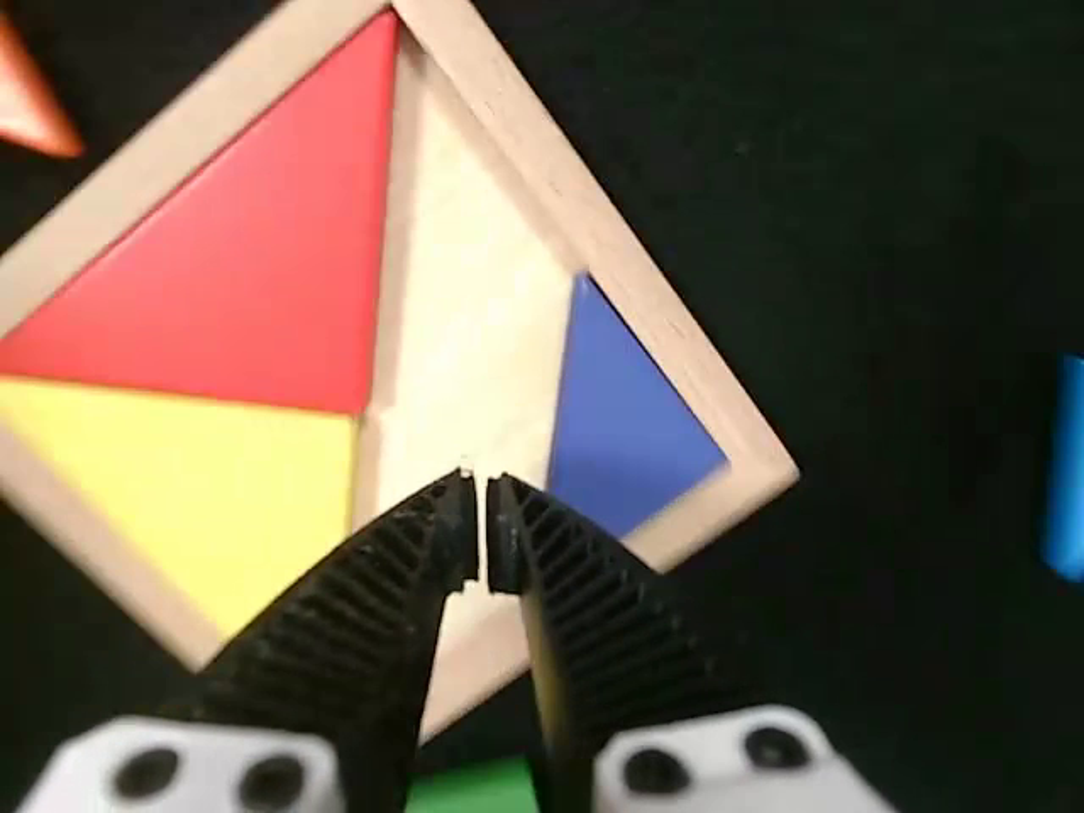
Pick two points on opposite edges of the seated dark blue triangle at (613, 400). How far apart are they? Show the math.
True size ≈ 2.6 cm
Opposite edges: (552, 446), (658, 367)
Apparent size = √((658 - 552)² + (446 - 367)²) = 132 px
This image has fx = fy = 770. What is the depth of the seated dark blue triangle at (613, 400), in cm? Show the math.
Depth = focal length × true size / apparent size = 770 × 2.6 / 132 = 15.2 cm
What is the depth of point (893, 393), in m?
0.16
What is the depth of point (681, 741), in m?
0.08
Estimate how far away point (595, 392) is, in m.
0.15
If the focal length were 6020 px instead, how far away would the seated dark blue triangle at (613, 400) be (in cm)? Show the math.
Depth = focal length × true size / apparent size = 6020 × 2.6 / 132 = 118.6 cm
